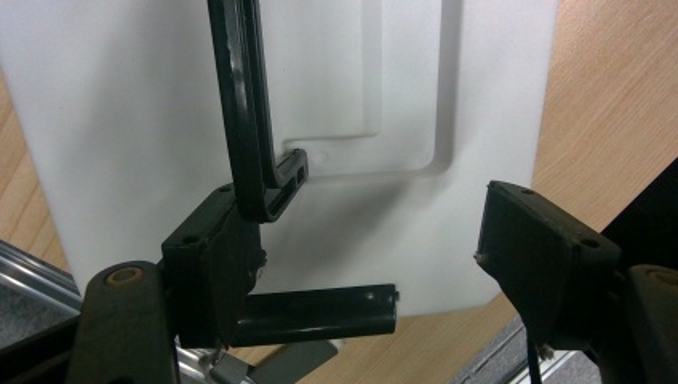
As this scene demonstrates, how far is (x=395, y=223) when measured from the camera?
131 mm

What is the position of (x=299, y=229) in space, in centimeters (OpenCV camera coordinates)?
(-1.5, 1.4, 12.9)

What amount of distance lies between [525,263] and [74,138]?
5.47 inches

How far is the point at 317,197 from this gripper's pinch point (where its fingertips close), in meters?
0.022

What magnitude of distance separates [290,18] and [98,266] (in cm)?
11.2

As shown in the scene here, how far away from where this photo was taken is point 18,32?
10.2cm

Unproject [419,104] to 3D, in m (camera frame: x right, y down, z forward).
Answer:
(0.028, -0.030, 0.120)

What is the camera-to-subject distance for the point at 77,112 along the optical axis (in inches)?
4.36

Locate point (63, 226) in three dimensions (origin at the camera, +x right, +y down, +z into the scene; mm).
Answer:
(-98, 12, 122)

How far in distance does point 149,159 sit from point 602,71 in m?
0.182

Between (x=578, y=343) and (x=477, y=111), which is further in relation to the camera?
(x=477, y=111)

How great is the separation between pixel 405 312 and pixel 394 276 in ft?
0.062

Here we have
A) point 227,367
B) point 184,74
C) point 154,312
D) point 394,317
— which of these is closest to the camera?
point 154,312

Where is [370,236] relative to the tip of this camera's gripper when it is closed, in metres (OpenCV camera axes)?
(0.002, 0.009, 0.018)

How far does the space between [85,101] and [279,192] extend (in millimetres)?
79

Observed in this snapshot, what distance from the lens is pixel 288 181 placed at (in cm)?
8.7

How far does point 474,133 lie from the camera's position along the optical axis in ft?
0.401

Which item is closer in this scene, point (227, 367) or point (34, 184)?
point (34, 184)

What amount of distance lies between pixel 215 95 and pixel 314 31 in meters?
0.038

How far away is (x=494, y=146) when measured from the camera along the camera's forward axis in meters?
0.124

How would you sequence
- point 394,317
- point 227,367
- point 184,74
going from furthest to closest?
point 227,367, point 394,317, point 184,74

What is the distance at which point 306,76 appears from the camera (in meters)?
0.113

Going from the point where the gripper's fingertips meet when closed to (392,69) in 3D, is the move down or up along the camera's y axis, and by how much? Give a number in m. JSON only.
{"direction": "up", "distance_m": 0.048}

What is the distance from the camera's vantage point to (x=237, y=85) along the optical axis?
0.061 meters

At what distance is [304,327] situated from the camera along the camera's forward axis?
13.4cm

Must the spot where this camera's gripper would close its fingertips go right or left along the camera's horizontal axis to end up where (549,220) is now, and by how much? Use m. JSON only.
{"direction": "right", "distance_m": 0.037}

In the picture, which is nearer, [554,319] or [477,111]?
[554,319]
